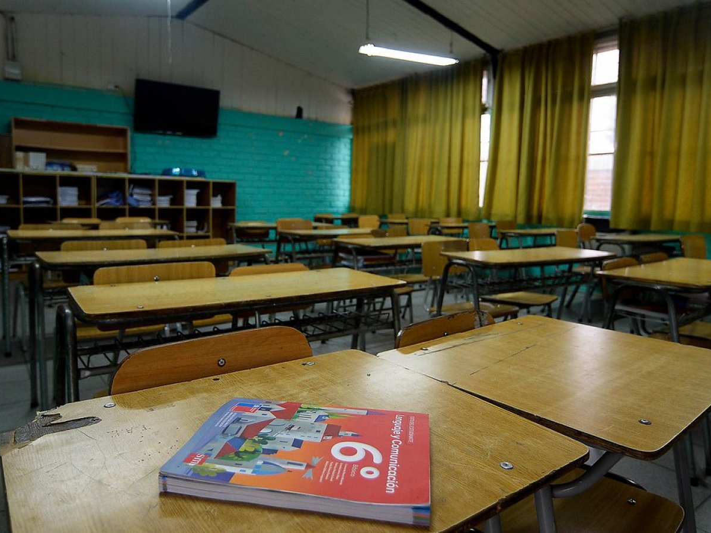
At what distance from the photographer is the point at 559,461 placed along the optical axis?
28.8 inches

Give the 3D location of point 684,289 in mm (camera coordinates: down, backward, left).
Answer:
(105, -2426, -1518)

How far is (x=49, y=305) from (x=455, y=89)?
6.91 metres

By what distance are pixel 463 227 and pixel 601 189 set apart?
1.74m

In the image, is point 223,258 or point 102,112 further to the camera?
point 102,112

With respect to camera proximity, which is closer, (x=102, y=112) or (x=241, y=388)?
(x=241, y=388)

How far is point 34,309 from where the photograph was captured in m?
2.59

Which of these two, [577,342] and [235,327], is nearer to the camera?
[577,342]

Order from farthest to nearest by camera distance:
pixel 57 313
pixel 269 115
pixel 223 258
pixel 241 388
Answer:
pixel 269 115
pixel 223 258
pixel 57 313
pixel 241 388

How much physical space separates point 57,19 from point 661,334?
27.2 feet

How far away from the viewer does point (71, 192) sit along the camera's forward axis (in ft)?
22.9

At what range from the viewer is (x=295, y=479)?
24.6 inches

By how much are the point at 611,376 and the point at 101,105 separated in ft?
26.9

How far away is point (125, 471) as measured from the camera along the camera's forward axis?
26.8 inches

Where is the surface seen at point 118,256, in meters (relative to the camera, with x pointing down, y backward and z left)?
(-0.05, -2.85, 1.31)

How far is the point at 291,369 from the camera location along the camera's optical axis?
1.12 meters

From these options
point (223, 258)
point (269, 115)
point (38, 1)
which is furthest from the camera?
point (269, 115)

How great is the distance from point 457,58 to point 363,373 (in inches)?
300

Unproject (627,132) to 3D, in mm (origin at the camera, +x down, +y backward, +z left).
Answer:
(-1535, -6017, -3119)

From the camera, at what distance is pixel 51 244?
13.6ft

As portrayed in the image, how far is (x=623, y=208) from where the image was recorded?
6.00 m

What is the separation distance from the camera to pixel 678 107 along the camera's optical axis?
5596 millimetres

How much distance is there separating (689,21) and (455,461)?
6.41m
